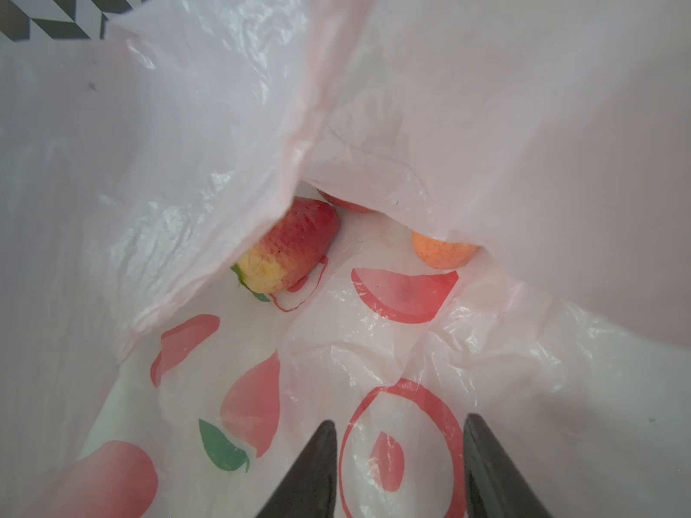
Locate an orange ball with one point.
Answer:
(442,254)

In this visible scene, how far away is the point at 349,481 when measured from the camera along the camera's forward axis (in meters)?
0.126

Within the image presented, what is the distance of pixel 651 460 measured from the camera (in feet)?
0.296

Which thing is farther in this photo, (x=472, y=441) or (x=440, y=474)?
(x=440, y=474)

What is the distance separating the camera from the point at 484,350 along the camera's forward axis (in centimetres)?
12.1

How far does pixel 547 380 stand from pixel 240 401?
5.98 inches

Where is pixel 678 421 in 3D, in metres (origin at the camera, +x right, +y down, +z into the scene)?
(0.119, 0.054, 0.091)

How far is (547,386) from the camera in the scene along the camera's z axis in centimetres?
11.0

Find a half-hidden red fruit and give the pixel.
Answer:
(346, 204)

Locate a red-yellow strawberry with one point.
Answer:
(292,244)

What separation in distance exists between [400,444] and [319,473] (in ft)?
0.216

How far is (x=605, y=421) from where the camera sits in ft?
0.328

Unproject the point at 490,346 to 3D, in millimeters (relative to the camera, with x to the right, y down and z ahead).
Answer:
(64, 36, 120)

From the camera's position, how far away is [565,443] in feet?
0.336

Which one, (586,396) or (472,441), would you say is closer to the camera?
(472,441)

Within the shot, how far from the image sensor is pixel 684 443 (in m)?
0.088

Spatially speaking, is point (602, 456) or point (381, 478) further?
point (381, 478)

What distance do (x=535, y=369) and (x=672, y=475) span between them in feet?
0.161

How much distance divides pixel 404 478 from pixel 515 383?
2.33 inches

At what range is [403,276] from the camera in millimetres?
156
